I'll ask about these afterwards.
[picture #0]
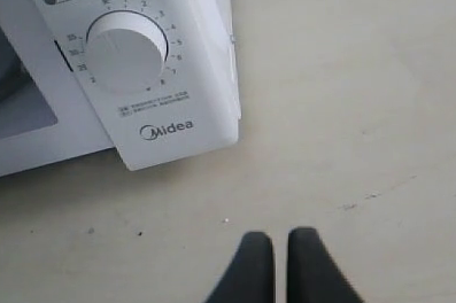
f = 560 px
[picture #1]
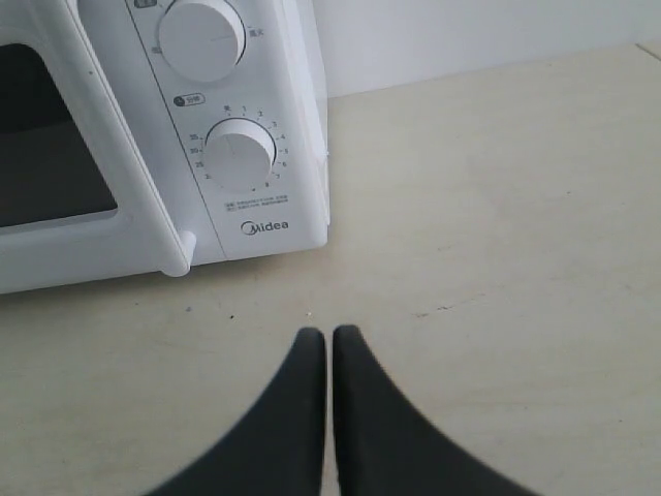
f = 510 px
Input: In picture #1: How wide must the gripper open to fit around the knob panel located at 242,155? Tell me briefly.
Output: 46 mm
